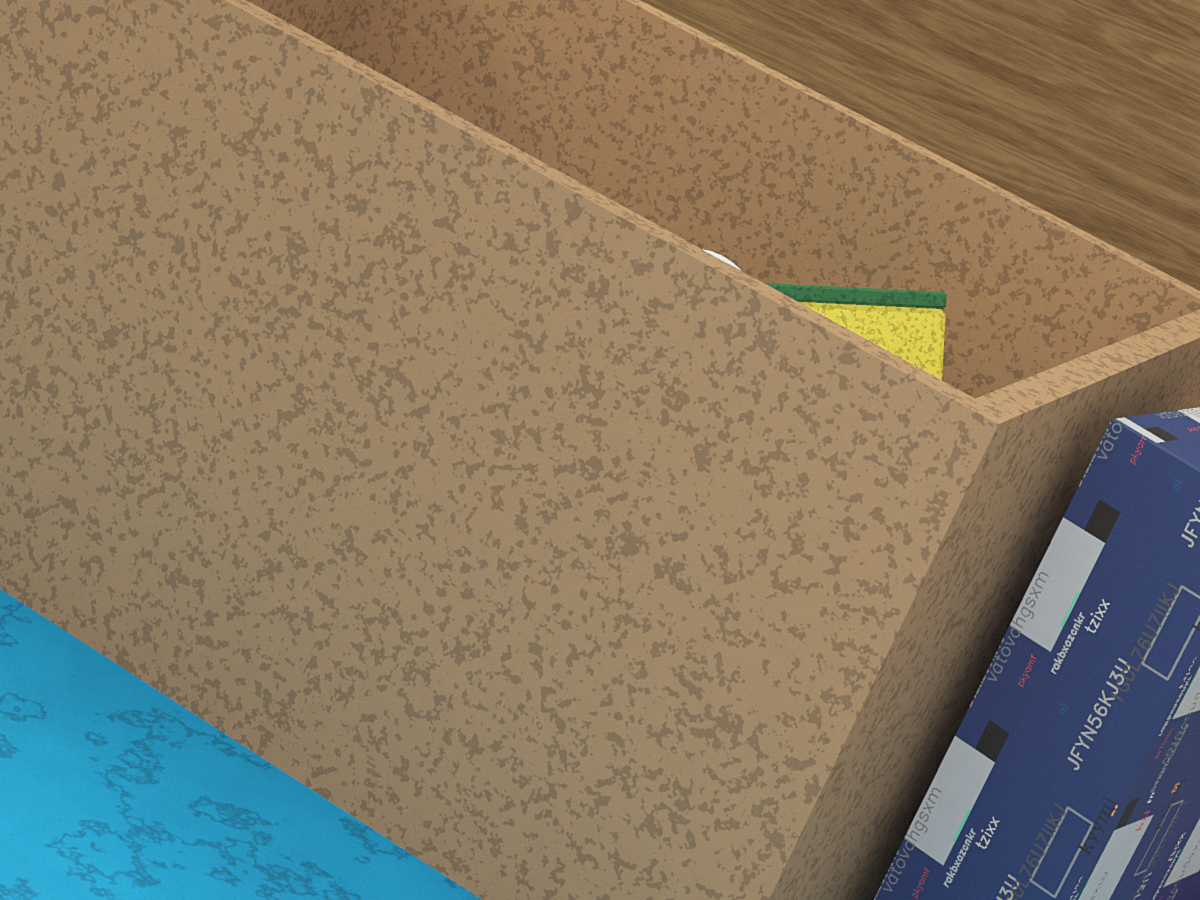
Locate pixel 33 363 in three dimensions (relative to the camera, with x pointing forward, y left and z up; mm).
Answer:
(1028, 189, 29)

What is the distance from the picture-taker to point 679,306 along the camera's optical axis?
924 millimetres

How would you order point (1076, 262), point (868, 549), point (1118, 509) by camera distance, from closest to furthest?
point (868, 549)
point (1118, 509)
point (1076, 262)

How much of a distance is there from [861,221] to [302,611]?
0.318m

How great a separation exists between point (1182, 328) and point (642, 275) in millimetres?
254

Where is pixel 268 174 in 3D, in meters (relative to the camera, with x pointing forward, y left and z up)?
(0.979, 0.105, 0.088)

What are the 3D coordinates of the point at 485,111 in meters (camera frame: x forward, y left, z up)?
(1.265, 0.047, 0.139)

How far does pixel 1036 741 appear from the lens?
38.94 inches

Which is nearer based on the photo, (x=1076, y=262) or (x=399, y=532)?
(x=399, y=532)

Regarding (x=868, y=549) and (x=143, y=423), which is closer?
(x=868, y=549)

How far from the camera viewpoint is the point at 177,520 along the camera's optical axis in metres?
1.013

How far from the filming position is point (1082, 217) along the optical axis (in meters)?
4.468

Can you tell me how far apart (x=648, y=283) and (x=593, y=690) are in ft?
0.423

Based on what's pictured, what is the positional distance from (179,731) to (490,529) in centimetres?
13.0

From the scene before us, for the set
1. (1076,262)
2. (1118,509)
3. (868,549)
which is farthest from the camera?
(1076,262)

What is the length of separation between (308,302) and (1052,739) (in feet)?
0.905

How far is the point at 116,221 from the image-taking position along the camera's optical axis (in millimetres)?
1006

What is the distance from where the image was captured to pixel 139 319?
1.008m

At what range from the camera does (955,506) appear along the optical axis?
89.5cm

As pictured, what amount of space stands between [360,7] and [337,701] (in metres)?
0.392

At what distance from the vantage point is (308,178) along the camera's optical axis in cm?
97.3

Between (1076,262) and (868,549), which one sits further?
(1076,262)

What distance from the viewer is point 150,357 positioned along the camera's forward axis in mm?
1008
